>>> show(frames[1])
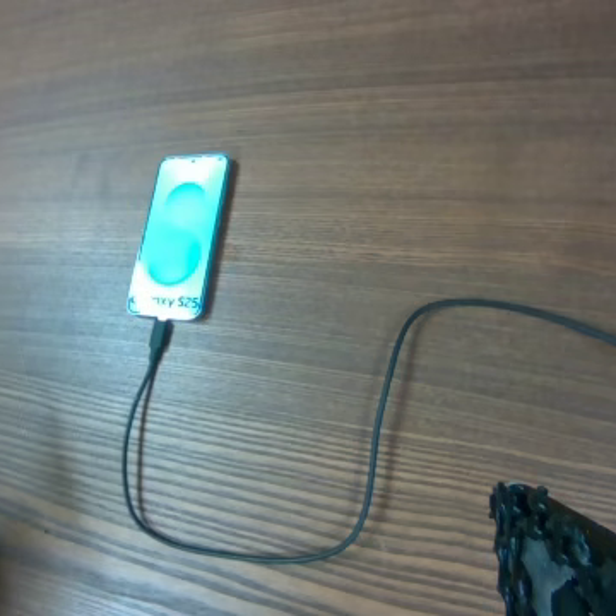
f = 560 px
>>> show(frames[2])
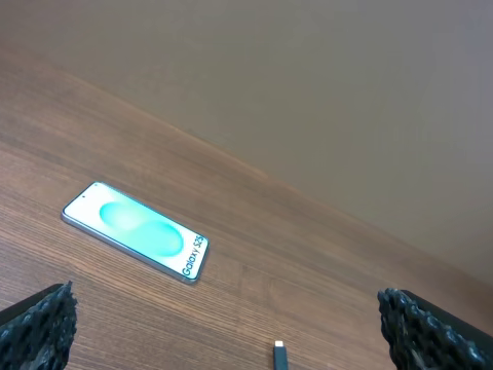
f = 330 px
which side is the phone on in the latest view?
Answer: Left.
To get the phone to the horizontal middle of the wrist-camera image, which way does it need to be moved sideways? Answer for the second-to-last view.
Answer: Right.
